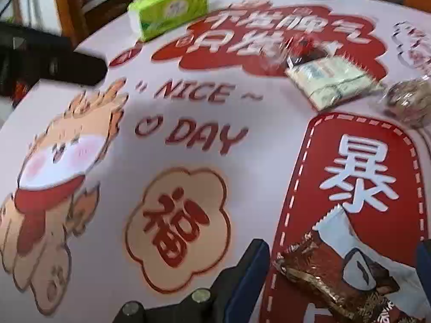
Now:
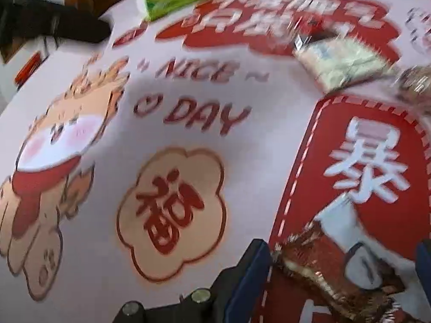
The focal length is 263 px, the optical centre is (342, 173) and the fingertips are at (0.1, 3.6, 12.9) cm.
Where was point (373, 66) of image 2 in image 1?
[362, 83]
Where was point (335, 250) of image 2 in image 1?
[333, 257]
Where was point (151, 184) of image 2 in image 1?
[156, 201]
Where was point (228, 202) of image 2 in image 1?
[232, 216]
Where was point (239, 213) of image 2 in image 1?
[242, 226]
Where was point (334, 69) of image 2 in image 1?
[325, 88]
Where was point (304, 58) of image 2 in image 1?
[297, 77]
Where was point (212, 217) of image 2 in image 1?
[218, 231]
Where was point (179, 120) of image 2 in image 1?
[180, 140]
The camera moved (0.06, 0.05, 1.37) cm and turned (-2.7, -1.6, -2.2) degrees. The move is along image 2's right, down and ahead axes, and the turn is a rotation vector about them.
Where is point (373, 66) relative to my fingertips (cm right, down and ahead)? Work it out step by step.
In image 1: (362, 83)
Lens distortion: small
With the camera's turn undone = (362, 83) rotated by (2.7, 1.6, 2.2) degrees = (374, 70)
Disparity in y = 70 − 66 = 4 px, too small to triangulate
Estimated depth ≈ 22.0 cm
Right of the camera ≈ 2.8 cm
Down from the camera ≈ -9.7 cm
From the fingertips = (right, down, depth) − fingertips = (2.8, -9.7, 22.0) − (0.1, 3.6, 12.9) = (2.7, -13.3, 9.1) cm
Would closing now pinch that exact spot? no
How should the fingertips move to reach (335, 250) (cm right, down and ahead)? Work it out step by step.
In image 1: (333, 257)
Lens distortion: small
With the camera's turn undone = (333, 257) rotated by (2.7, 1.6, 2.2) degrees = (337, 243)
Disparity in y = 243 − 250 = -7 px, too small to triangulate
Estimated depth ≈ 12.4 cm
Right of the camera = (x − centre x) × depth / focal length = (335 − 342) × 12.4 / 263 = -0.3 cm
Down from the camera = (y − centre y) × depth / focal length = (250 − 173) × 12.4 / 263 = 3.6 cm
From the fingertips = (right, down, depth) − fingertips = (-0.3, 3.6, 12.4) − (0.1, 3.6, 12.9) = (-0.4, 0.0, -0.5) cm
Would closing now pinch that exact spot? yes
